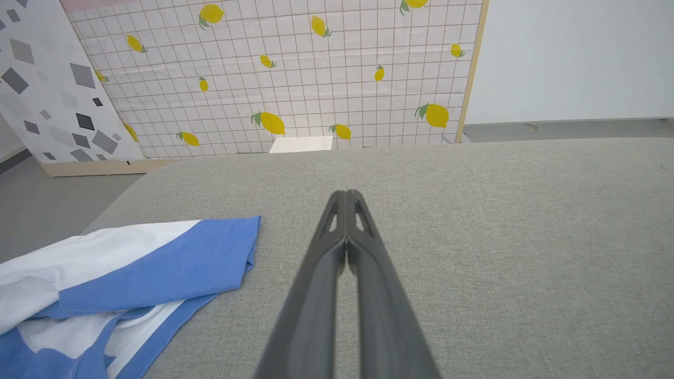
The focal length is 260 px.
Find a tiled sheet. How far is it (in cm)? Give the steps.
Position in the image: (319, 90)
Opposite edges: (103, 79), (467, 79)
Size in pixels = 467 − 103 = 364 px
Actual size ≈ 123.7 cm
Depth = focal length × actual size / size in pixels = 260 × 123.7 / 364 = 88.4 cm
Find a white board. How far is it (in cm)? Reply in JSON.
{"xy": [576, 59], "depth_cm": 93.9}
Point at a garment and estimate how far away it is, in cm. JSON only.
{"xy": [103, 291], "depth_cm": 20.9}
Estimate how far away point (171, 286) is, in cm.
22.5
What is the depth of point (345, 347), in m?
0.193
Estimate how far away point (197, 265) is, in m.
0.240
